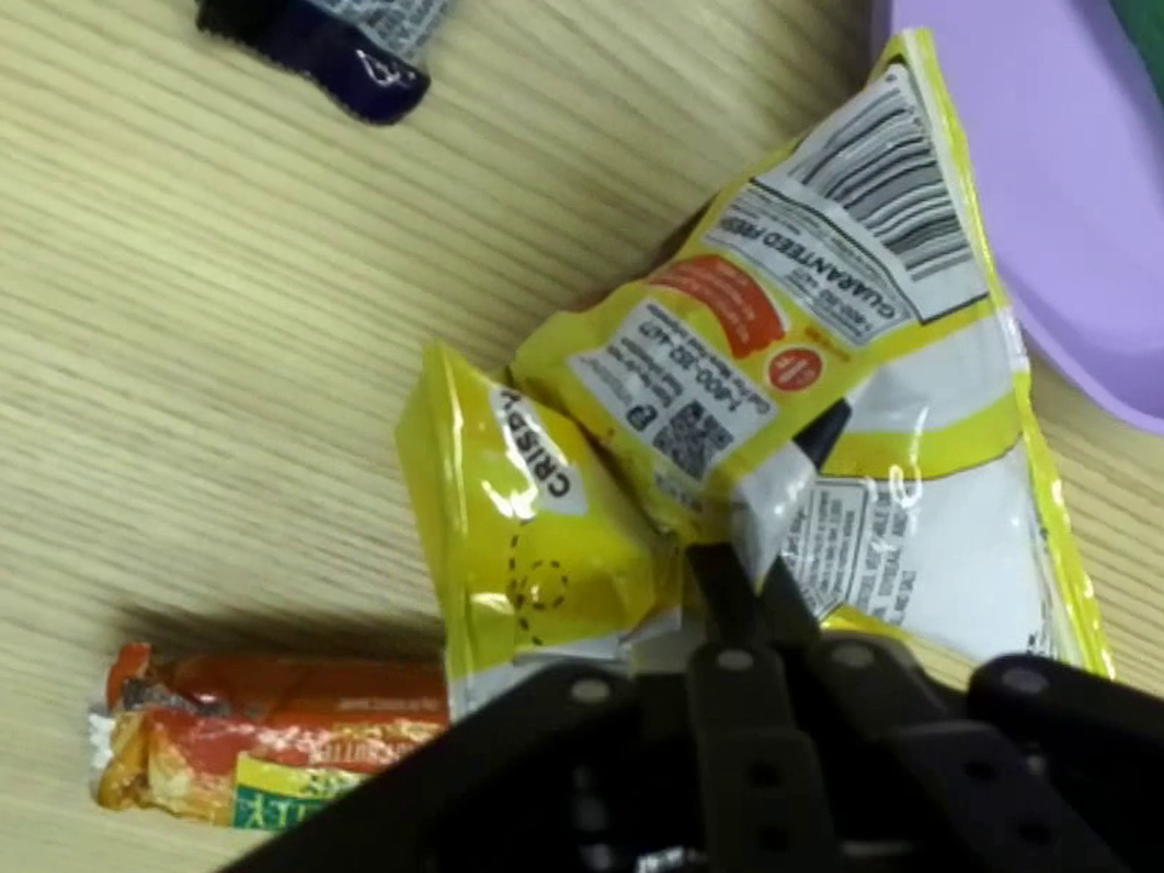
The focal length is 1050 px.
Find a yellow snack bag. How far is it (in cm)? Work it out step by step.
Position in the image: (818, 280)
Endpoints: (624, 477), (957, 144)
Span in pixels = √((957 - 624)² + (477 - 144)²) = 471 px
Real span ≈ 6.9 cm
Distance from the camera = focal length · real span / span in pixels = 1050 · 6.9 / 471 = 15.4 cm
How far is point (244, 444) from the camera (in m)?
0.239
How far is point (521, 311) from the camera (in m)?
0.243
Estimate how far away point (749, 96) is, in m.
0.237
